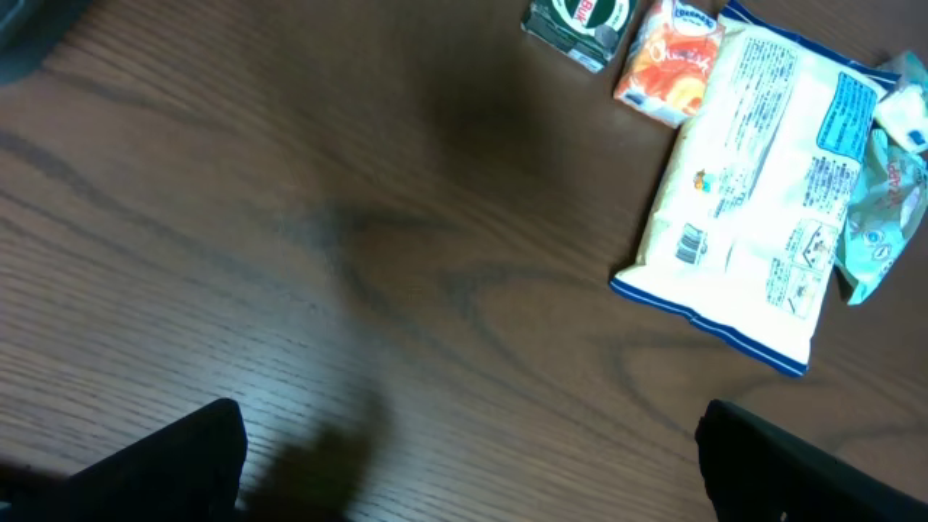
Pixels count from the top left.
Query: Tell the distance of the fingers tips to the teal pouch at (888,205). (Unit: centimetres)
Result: 39.1 centimetres
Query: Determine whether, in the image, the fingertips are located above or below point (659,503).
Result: above
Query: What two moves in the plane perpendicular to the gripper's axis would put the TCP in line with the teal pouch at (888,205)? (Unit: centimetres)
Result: right by 30.1 centimetres, down by 3.8 centimetres
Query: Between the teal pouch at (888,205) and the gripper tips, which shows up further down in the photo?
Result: the gripper tips
